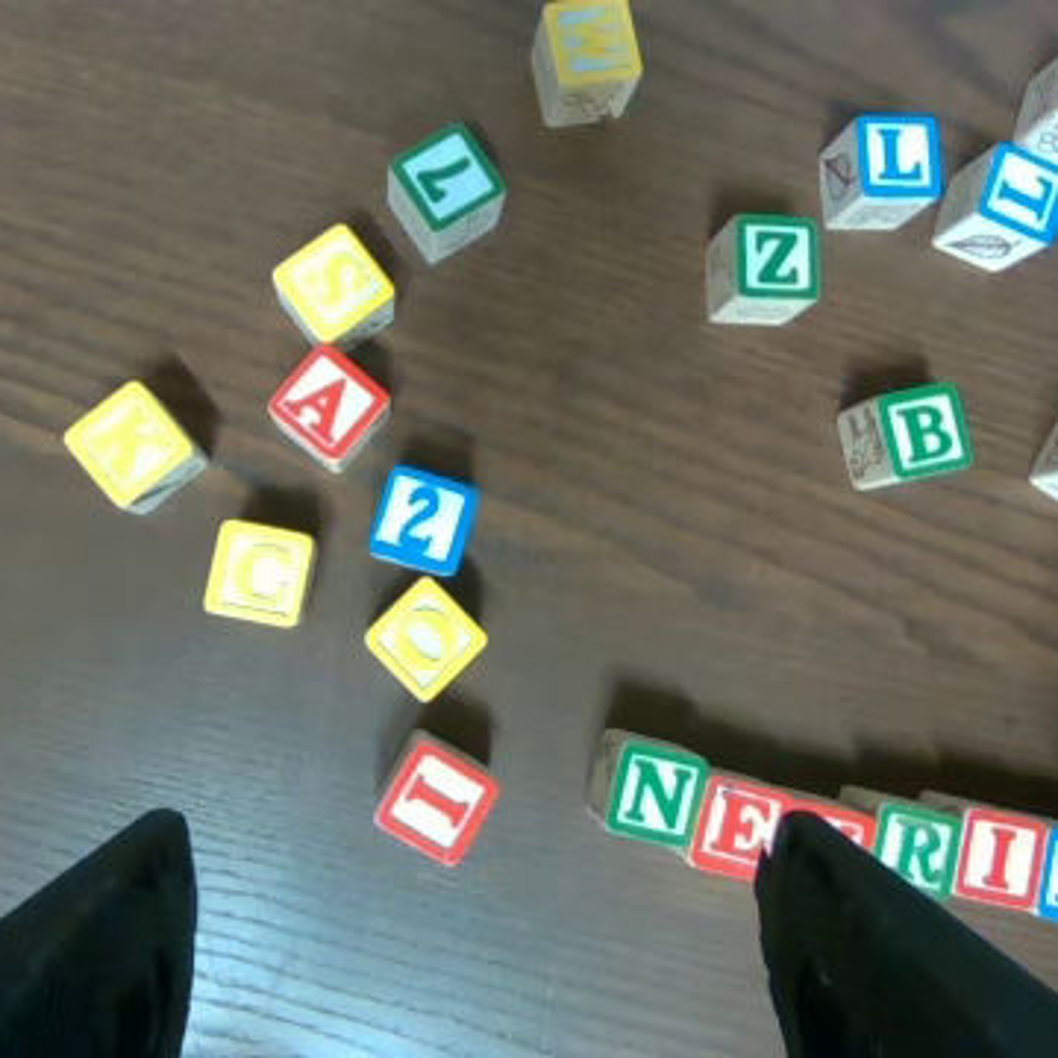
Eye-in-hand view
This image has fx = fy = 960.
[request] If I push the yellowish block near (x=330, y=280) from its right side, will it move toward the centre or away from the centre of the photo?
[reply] away from the centre
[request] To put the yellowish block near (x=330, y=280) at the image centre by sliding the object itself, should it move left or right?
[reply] right
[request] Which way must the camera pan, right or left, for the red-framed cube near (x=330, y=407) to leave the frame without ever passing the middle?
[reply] right
